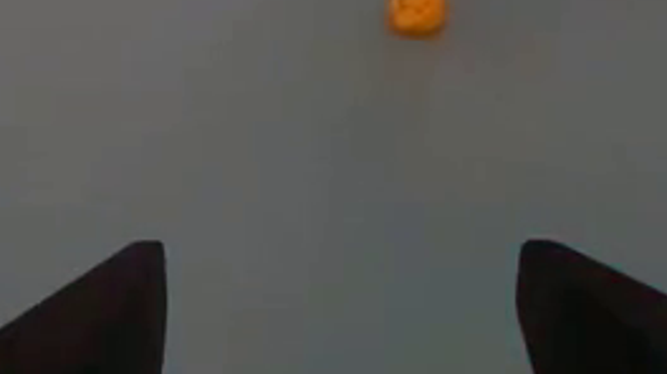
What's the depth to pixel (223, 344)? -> About 215 millimetres.
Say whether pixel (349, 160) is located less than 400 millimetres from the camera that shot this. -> Yes.
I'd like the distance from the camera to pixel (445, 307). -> About 220 millimetres.
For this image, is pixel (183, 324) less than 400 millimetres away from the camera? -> Yes.
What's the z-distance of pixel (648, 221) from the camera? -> About 239 millimetres.
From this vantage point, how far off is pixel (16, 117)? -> About 285 millimetres.
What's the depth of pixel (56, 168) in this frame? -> About 266 millimetres.
